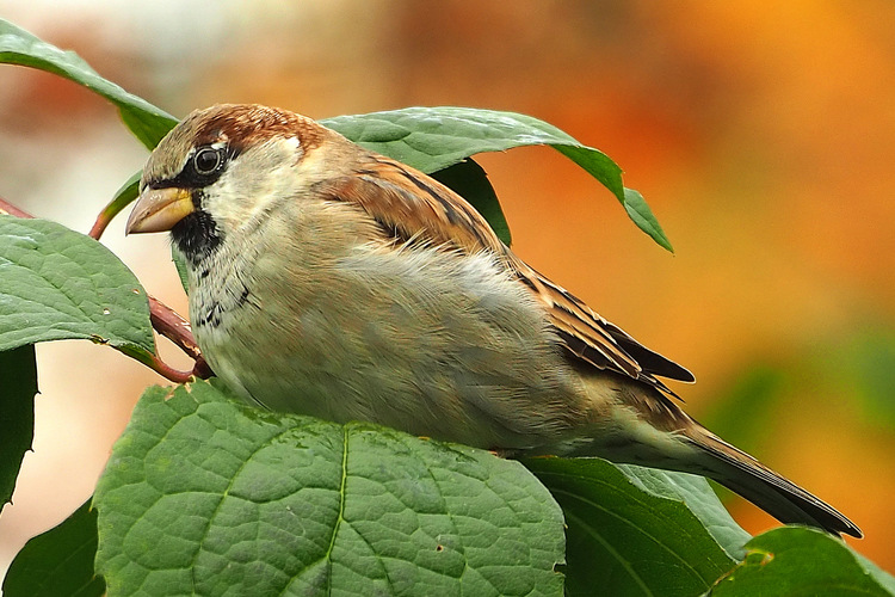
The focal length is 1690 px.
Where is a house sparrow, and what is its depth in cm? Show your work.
Position in the image: (407, 308)
Opposite edges: (144, 171), (855, 535)
Apparent span = √((855 - 144)² + (535 - 171)²) = 799 px
True span ≈ 13.6 cm
Depth = focal length · true span / apparent span = 1690 · 13.6 / 799 = 28.8 cm
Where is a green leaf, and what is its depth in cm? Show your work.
Position in the image: (482, 135)
Opposite edges: (320, 121), (654, 216)
Apparent span = √((654 - 320)² + (216 - 121)²) = 347 px
True span ≈ 5.9 cm
Depth = focal length · true span / apparent span = 1690 · 5.9 / 347 = 28.7 cm
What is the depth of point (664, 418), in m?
0.303
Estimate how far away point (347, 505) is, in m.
0.214
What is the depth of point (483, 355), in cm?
28.1
